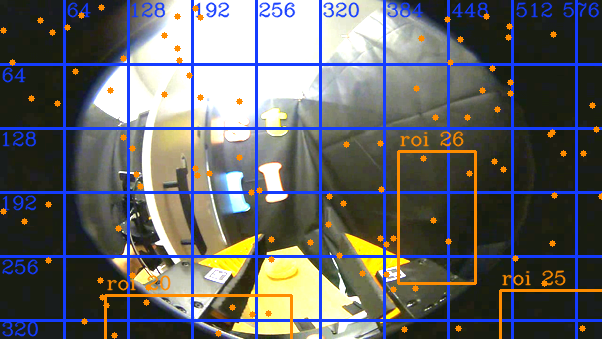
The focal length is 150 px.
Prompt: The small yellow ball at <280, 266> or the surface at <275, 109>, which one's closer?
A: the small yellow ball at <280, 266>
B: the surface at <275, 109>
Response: A

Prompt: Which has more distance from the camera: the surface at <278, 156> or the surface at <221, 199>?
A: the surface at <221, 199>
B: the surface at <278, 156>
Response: B

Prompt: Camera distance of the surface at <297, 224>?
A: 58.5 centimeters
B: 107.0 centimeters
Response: B

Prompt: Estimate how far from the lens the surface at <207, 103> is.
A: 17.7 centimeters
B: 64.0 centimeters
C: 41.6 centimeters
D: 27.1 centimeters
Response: C

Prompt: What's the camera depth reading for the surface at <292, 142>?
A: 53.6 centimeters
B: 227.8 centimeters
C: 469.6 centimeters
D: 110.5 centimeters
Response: D

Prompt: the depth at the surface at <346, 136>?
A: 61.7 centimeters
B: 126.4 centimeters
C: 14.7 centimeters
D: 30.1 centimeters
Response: A

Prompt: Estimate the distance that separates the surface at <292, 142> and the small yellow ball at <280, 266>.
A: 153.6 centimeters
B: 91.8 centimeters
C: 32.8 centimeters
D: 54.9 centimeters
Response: B

